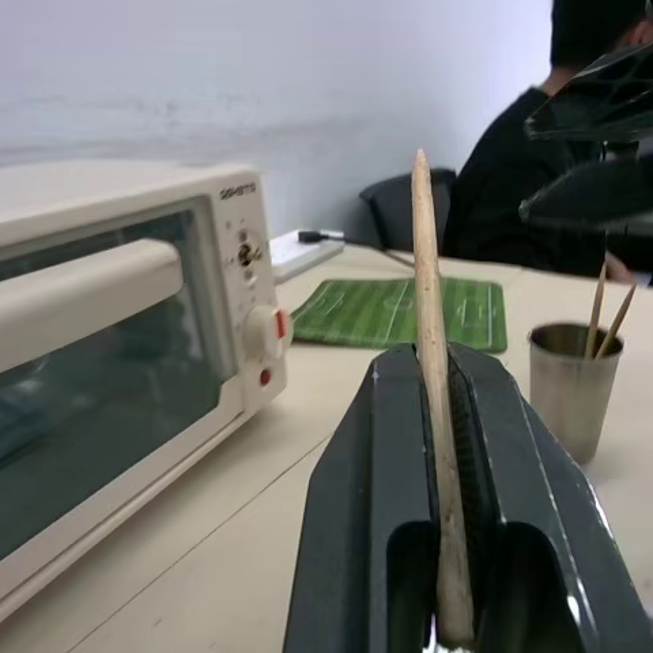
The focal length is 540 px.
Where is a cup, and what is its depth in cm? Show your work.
Position in the image: (574, 389)
Endpoints: (530, 380), (609, 400)
Span in pixels = sqrt((609 - 530)**2 + (400 - 380)**2) = 81 px
Physical span ~ 5.3 cm
Distance = focal length * physical span / span in pixels = 540 * 5.3 / 81 = 35.3 cm
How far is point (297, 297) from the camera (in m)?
0.70
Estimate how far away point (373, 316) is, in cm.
60.8
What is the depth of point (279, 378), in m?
0.40
